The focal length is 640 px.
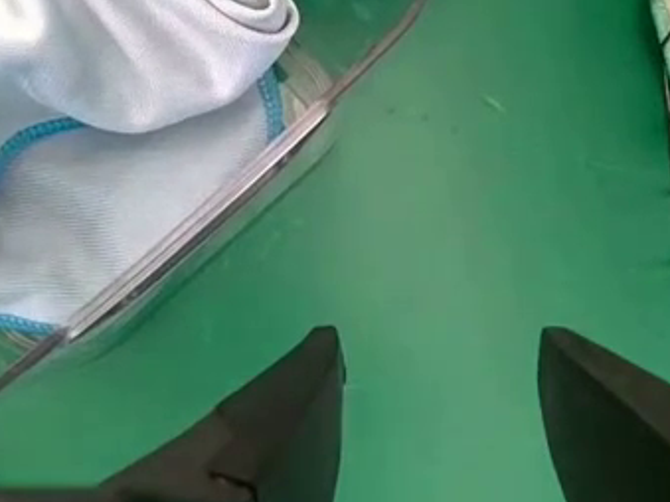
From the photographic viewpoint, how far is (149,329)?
230 millimetres

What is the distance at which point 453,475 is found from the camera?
230mm

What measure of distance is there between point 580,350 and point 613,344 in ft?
0.55

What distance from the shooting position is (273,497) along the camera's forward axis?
6.1 centimetres

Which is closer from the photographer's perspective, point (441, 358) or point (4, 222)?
point (4, 222)

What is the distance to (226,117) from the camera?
0.21m

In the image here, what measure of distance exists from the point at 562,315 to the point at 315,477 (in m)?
0.18

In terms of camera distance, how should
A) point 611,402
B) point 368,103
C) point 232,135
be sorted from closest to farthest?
1. point 611,402
2. point 232,135
3. point 368,103

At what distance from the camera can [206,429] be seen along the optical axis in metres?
0.07

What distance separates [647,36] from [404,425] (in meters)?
0.19

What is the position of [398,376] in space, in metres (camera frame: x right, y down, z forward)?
(0.023, 0.046, 0.233)

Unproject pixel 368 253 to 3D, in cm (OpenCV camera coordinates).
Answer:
(1.3, 0.1, 23.9)

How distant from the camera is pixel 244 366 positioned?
0.755ft

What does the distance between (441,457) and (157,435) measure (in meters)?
0.10

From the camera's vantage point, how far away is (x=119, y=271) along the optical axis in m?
0.21

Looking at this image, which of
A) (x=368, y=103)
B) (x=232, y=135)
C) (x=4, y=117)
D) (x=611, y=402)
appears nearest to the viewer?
(x=611, y=402)

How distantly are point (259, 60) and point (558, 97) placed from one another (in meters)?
0.13

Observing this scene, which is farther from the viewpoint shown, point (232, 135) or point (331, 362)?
point (232, 135)

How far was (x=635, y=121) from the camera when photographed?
25.3 centimetres

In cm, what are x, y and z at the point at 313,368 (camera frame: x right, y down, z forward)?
(-0.3, 1.6, 8.6)

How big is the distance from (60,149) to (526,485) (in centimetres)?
19.6

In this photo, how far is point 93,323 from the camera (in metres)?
0.21

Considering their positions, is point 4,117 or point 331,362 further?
point 4,117
